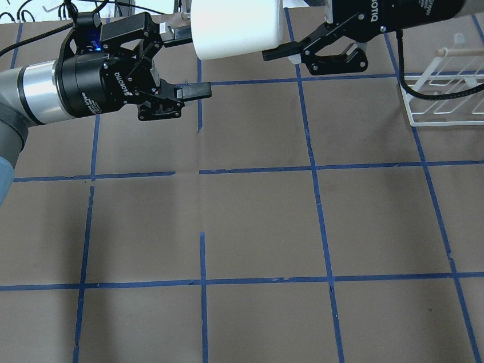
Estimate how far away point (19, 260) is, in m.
0.82
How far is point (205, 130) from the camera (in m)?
0.93
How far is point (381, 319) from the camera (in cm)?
74.2
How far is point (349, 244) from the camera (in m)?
0.80
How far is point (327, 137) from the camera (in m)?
0.90
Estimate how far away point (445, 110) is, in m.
0.91
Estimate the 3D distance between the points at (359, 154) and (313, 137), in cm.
10.5
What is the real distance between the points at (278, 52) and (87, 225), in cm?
58.2
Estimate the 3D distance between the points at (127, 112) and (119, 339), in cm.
50.5
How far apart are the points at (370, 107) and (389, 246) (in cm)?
33.0
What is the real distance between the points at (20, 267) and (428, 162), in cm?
89.0
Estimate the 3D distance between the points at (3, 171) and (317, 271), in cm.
60.0
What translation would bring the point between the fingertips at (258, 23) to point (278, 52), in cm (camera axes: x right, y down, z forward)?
2.1, 2.8, 0.4
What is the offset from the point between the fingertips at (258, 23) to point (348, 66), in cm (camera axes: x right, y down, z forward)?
9.4, 4.2, 0.7
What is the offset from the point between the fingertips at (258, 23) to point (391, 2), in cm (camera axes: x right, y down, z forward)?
11.5, -0.4, -4.0
